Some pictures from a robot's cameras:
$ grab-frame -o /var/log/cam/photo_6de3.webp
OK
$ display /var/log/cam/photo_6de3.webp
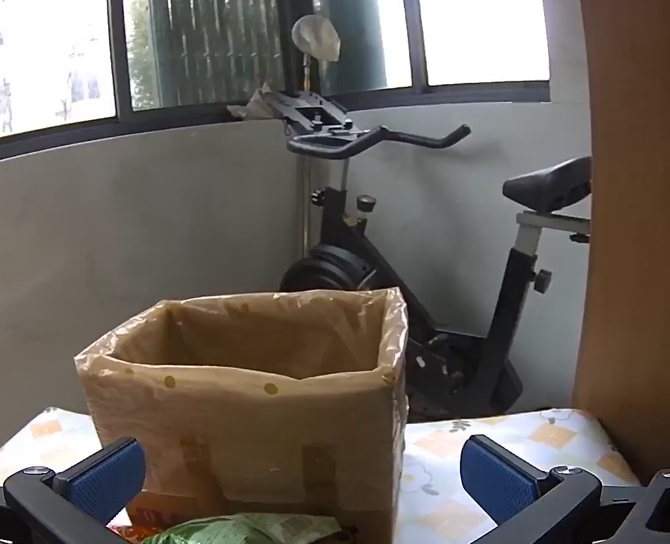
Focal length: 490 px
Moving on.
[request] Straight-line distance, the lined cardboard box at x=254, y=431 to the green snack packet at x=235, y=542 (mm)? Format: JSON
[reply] {"answer_mm": 92}
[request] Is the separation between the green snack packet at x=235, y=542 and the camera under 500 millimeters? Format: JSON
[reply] {"answer": true}
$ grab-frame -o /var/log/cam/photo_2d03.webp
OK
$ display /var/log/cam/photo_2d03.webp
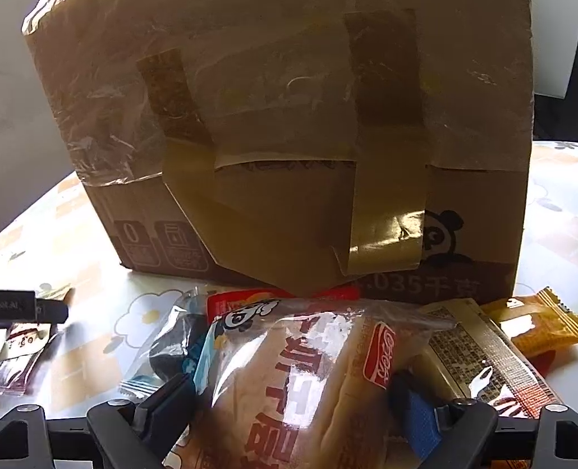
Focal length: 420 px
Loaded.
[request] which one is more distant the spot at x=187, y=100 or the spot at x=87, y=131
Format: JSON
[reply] {"answer": "spot at x=87, y=131"}
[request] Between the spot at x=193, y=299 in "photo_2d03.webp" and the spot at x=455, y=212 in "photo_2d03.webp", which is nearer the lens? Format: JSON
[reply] {"answer": "spot at x=455, y=212 in \"photo_2d03.webp\""}
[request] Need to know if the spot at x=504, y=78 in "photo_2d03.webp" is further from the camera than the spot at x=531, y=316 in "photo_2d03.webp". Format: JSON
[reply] {"answer": false}
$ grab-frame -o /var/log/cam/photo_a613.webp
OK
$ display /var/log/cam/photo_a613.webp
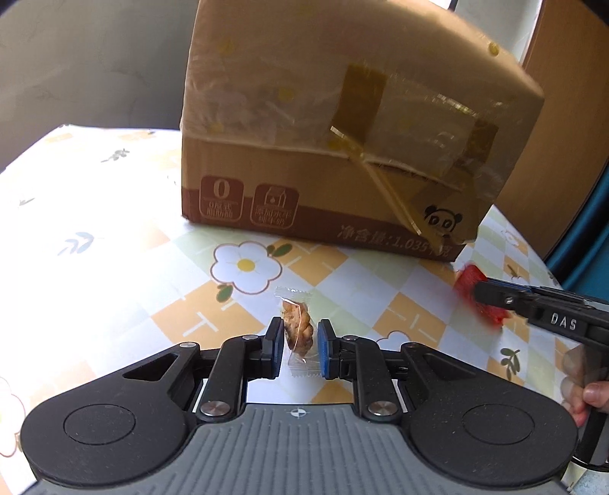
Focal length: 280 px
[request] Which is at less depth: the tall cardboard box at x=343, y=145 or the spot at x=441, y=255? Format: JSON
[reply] {"answer": "tall cardboard box at x=343, y=145"}
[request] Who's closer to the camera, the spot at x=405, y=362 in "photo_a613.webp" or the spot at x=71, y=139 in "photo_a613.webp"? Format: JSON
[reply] {"answer": "spot at x=405, y=362 in \"photo_a613.webp\""}
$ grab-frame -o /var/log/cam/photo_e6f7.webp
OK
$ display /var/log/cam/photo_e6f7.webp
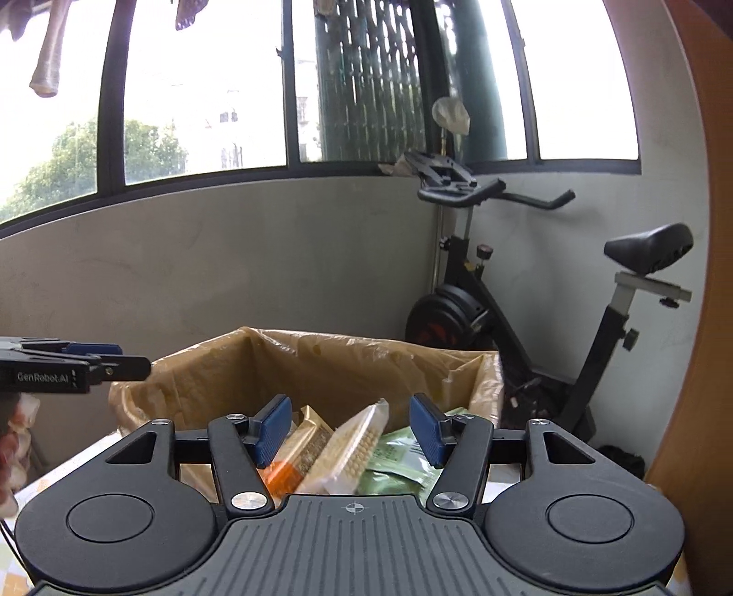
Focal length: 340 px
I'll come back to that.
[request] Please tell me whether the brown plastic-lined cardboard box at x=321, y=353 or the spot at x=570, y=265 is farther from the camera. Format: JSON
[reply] {"answer": "spot at x=570, y=265"}
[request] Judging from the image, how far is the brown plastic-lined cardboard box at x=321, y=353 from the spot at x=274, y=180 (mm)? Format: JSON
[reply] {"answer_mm": 951}
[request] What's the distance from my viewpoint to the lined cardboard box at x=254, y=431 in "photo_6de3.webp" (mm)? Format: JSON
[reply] {"answer_mm": 376}
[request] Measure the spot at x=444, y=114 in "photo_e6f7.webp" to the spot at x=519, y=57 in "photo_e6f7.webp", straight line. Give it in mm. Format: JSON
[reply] {"answer_mm": 449}
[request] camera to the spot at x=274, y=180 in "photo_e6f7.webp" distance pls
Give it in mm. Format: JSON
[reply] {"answer_mm": 1104}
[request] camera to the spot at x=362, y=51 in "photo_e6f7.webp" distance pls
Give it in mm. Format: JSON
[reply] {"answer_mm": 1311}
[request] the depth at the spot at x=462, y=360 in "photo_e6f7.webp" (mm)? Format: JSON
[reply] {"answer_mm": 283}
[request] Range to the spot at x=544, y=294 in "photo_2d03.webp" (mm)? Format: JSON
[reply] {"answer_mm": 200}
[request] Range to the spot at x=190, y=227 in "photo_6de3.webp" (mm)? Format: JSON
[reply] {"answer_mm": 1467}
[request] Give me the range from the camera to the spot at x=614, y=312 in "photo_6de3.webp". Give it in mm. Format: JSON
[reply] {"answer_mm": 612}
